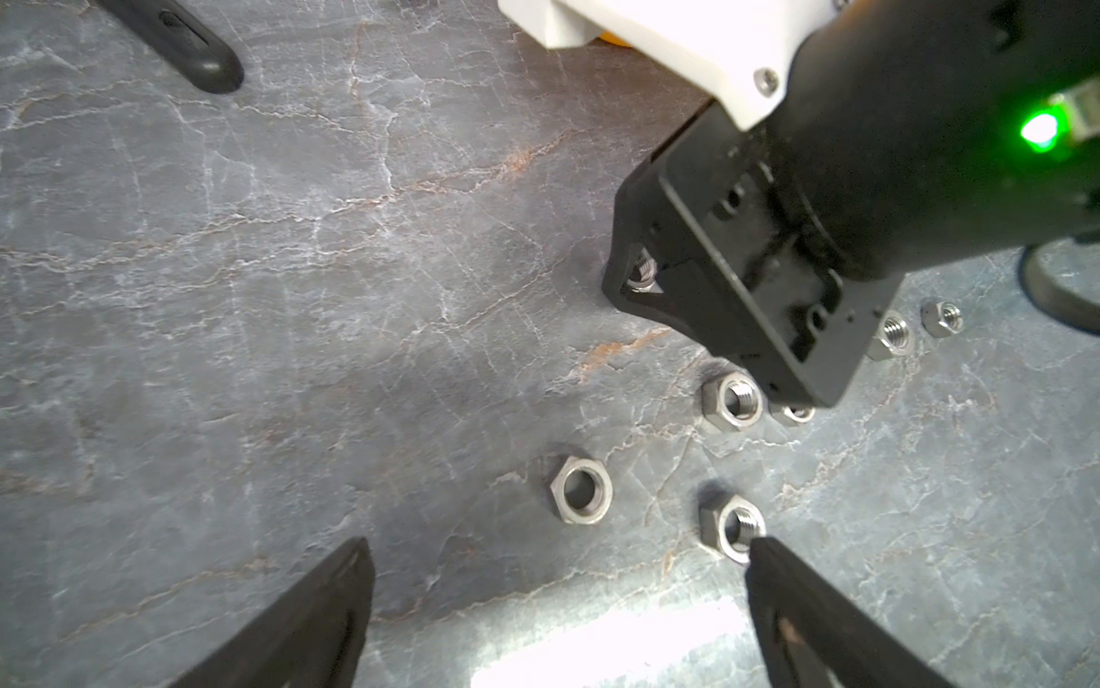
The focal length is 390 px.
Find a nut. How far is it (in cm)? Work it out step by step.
Position in the image: (582, 495)
Opposite edges: (551, 490), (612, 490)
Size in the image = 612 − 551 = 61 px
Real size ≈ 2.5 cm
Depth = focal length × real size ÷ size in the image = 390 × 2.5 ÷ 61 = 16.0 cm
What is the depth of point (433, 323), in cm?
16.7
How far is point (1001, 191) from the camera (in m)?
0.065
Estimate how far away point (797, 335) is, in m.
0.100
